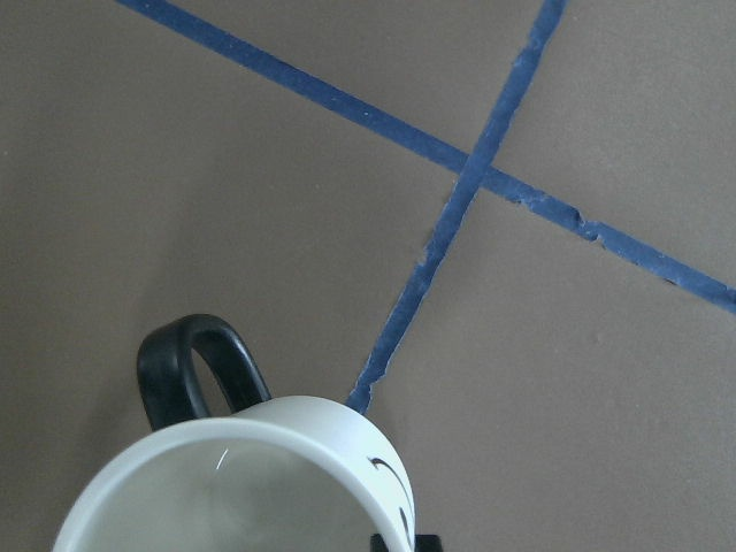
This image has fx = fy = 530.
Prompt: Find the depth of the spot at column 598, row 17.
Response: 232 millimeters

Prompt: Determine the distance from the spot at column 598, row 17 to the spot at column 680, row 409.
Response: 175 millimeters

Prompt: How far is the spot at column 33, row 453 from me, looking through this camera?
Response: 235 millimeters

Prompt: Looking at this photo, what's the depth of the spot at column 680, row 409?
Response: 233 millimeters

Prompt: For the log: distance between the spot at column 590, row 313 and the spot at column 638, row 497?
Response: 83 millimeters

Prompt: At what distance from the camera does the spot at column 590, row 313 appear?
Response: 233 millimeters

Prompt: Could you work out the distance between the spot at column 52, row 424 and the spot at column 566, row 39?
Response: 282 millimeters

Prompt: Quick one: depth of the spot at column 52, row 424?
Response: 235 millimeters

